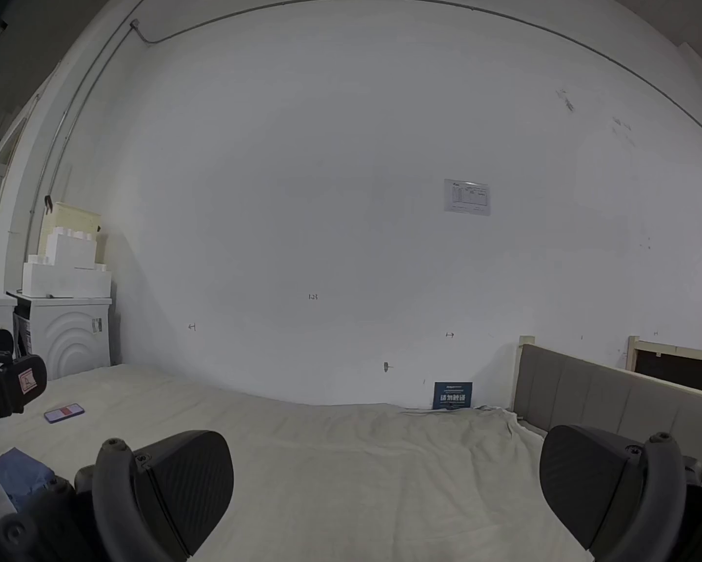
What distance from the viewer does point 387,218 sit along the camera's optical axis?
1207 millimetres

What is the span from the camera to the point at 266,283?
1243 millimetres

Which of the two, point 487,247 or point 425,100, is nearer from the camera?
point 487,247

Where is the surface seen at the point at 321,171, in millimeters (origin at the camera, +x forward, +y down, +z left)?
(1253, -518, 151)

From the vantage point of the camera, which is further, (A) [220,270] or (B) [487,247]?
(A) [220,270]

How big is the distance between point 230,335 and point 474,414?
1152 mm

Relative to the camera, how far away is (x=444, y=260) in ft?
3.834

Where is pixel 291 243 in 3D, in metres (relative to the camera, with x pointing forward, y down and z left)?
(1.243, -0.170, 0.272)

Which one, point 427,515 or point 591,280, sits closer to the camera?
point 427,515

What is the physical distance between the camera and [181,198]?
133.1cm

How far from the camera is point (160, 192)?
53.37 inches

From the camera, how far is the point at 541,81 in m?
1.181

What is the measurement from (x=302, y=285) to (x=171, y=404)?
0.752 m

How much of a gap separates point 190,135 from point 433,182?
4.666 ft

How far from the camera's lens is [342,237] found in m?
1.221

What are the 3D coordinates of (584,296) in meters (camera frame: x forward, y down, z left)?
(1.072, 0.066, -1.182)

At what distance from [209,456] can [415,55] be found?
187.3cm

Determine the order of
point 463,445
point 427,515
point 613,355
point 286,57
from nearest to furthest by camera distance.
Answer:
point 427,515
point 463,445
point 613,355
point 286,57

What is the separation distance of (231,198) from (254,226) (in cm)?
21.0

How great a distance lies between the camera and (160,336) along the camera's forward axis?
129.5cm

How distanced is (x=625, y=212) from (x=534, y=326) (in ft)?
3.291

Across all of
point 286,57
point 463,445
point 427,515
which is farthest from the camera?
point 286,57

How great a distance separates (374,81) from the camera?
1.267 meters
